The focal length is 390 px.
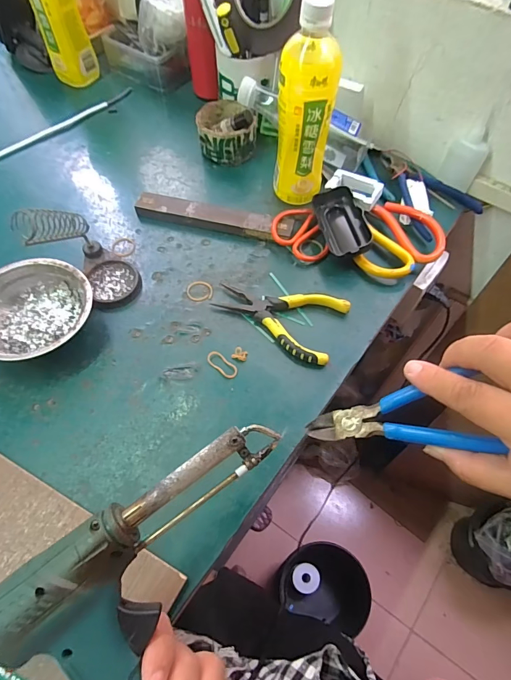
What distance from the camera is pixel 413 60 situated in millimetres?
510

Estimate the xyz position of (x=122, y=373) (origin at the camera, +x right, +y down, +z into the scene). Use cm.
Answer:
(-14.1, 3.8, 40.9)

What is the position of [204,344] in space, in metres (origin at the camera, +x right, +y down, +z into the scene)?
(-0.057, 0.008, 0.430)

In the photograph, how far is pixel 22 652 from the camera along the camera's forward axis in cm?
18.3

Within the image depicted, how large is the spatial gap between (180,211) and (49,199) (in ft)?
0.60

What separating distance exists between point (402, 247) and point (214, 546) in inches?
15.72

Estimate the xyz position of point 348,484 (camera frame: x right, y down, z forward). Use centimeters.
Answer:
(25.4, 39.8, 100.8)

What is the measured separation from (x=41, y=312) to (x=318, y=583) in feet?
2.65

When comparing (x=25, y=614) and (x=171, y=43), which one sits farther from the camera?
(x=171, y=43)

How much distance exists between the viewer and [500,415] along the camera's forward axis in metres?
0.18

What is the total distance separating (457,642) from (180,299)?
3.243 ft

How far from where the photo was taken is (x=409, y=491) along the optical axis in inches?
38.73

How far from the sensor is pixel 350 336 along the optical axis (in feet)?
1.43

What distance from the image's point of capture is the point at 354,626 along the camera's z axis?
2.670 feet

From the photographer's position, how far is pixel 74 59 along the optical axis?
2.081 feet

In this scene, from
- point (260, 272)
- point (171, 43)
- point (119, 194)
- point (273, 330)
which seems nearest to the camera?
point (273, 330)

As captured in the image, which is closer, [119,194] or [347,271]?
[347,271]

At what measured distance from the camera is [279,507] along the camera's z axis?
0.97 metres

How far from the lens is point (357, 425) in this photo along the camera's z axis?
244 millimetres

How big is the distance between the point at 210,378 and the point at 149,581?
0.641 ft

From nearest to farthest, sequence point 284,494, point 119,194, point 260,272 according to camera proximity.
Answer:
point 260,272 < point 119,194 < point 284,494

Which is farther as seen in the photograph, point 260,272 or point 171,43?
point 171,43

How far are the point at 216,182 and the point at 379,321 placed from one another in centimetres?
30.2
